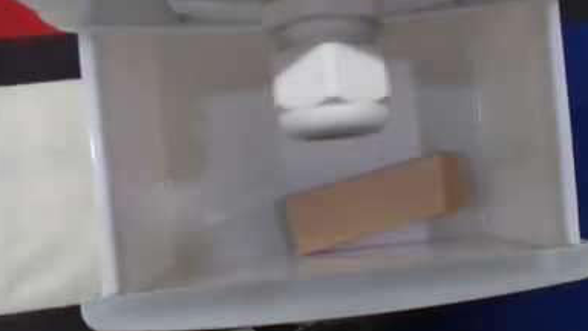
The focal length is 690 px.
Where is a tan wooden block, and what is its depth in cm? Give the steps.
Position in the image: (375, 201)
Opposite edges: (289, 229), (464, 177)
Size in the image = sqrt((464 - 289)^2 + (229 - 177)^2) = 183 px
Physical size ≈ 8.2 cm
Depth = focal length * physical size / size in the image = 690 * 8.2 / 183 = 30.9 cm
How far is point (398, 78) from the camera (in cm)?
31.6
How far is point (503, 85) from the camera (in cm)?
28.8
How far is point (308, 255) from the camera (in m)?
0.273
